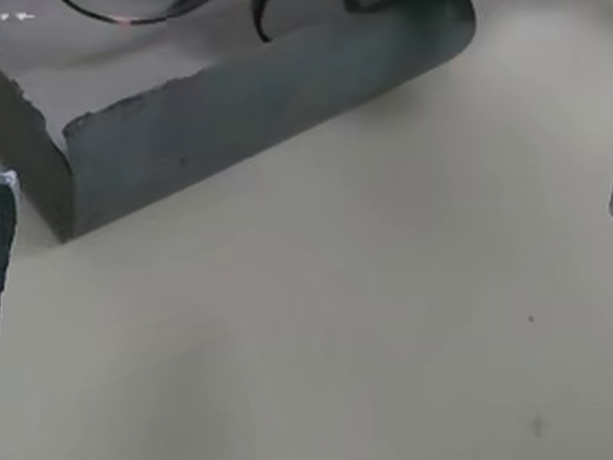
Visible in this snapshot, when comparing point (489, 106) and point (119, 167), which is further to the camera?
point (489, 106)

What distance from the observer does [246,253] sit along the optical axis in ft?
0.746

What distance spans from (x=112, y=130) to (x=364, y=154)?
0.273ft

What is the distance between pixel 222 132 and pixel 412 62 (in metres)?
0.076

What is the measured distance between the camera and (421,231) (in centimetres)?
24.4

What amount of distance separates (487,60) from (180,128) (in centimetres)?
12.9

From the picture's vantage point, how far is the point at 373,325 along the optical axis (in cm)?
22.1

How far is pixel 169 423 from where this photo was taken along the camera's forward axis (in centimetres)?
19.2

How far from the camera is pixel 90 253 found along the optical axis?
0.217m

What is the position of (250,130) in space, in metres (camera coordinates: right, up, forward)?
(-0.016, 0.028, 0.241)

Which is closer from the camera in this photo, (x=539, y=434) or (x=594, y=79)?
(x=539, y=434)

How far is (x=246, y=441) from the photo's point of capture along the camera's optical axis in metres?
0.194

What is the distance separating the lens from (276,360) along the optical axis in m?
0.209

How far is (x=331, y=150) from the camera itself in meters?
0.259

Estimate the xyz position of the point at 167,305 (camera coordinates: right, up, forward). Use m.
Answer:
(-0.034, -0.018, 0.212)

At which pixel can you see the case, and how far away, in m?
[237,88], 0.227 m

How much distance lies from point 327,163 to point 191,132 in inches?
1.85
